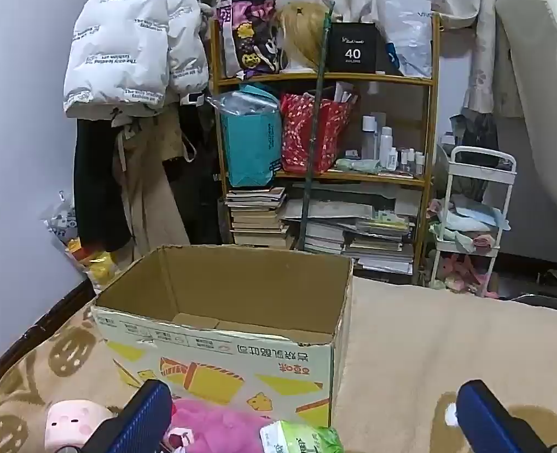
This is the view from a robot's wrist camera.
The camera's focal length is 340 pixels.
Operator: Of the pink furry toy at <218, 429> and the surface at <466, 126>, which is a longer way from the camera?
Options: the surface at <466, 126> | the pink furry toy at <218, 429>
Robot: the surface at <466, 126>
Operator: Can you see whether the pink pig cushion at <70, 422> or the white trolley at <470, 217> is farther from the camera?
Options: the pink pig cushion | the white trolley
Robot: the white trolley
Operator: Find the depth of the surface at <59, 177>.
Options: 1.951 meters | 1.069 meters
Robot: 1.069 meters
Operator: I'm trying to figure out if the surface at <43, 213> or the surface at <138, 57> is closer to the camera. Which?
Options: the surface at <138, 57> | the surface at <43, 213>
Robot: the surface at <138, 57>
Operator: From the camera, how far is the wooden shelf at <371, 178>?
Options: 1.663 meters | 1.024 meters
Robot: 1.024 meters
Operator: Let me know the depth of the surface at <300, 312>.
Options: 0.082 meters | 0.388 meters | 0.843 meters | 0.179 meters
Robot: 0.388 meters
